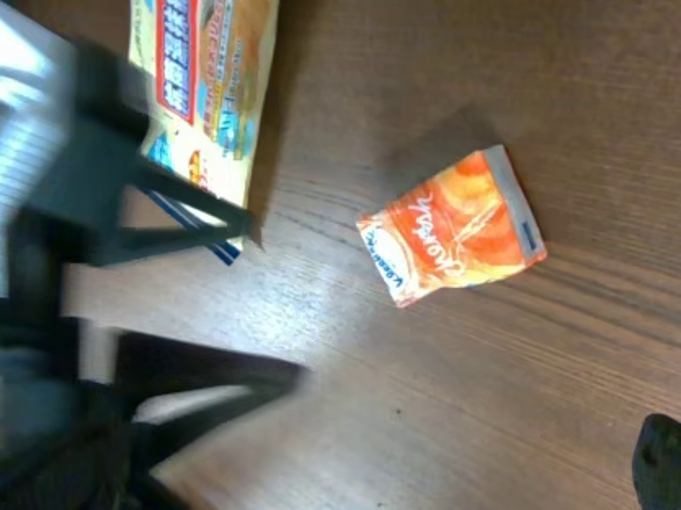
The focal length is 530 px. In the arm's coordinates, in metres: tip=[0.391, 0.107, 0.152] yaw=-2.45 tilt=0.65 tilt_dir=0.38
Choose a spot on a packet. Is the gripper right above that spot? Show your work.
Packet: at (454, 237)
Spot straight below the gripper: (604, 255)
Offset right in the image ≈ -0.053 m
Offset up in the image ≈ 0.006 m
Image right, in the arm's axes = (cos(yaw), sin(yaw)) = (cos(-2.45), sin(-2.45)) = (-0.770, -0.638)
Image up, in the arm's axes = (-sin(yaw), cos(yaw)) = (0.638, -0.770)
Move = offset right × image right + offset up × image up = -0.053 × (-0.770, -0.638) + 0.006 × (0.638, -0.770) = (0.045, 0.029) m
Goal = tip + move = (0.391, 0.107) + (0.045, 0.029) = (0.436, 0.136) m
Length of the move = √(0.045² + 0.029²) = 0.054 m
Lined up (within 0.02 m)? 0.054 ≥ 0.02, so no
